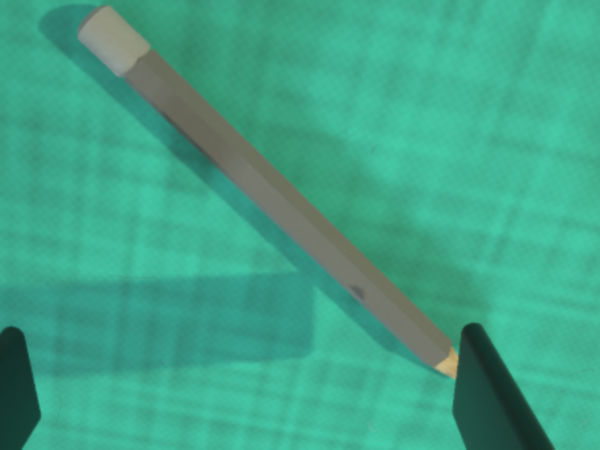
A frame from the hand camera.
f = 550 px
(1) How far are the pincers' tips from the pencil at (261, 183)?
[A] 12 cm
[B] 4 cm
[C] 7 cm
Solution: [B]
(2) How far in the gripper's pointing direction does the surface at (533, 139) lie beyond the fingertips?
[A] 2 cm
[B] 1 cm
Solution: [A]
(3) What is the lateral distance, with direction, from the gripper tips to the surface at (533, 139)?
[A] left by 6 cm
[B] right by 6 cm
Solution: [B]
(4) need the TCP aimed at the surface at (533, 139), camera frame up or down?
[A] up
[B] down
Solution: [A]
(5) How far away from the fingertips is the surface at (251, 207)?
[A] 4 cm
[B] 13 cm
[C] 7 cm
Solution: [A]
